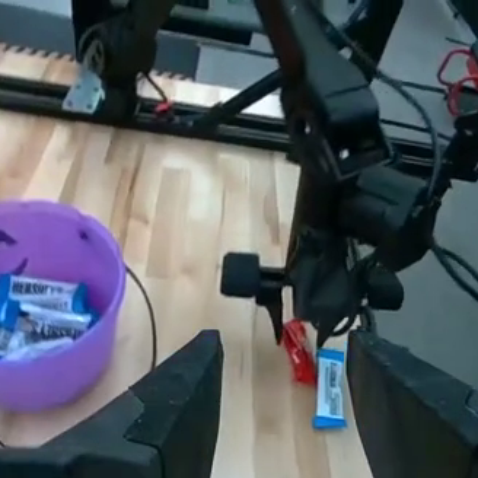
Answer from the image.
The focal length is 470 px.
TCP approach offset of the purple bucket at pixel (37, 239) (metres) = 0.360
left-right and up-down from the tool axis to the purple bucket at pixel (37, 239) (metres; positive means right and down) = [-0.220, 0.082]
